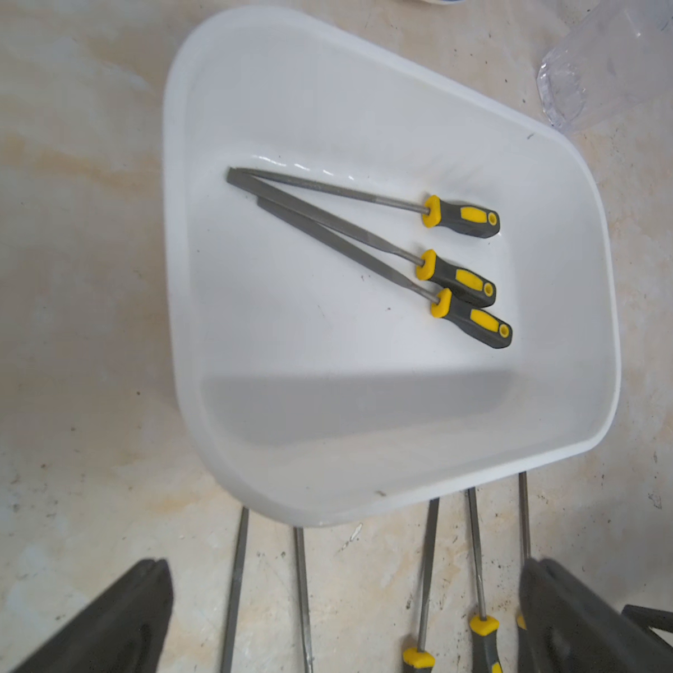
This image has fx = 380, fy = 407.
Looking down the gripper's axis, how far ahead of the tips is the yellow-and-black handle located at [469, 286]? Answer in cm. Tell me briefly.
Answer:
Estimated 16.0cm.
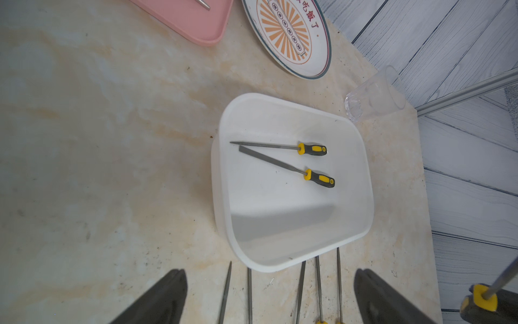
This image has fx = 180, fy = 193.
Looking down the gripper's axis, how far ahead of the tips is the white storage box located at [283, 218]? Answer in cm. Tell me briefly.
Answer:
Estimated 13.6cm.
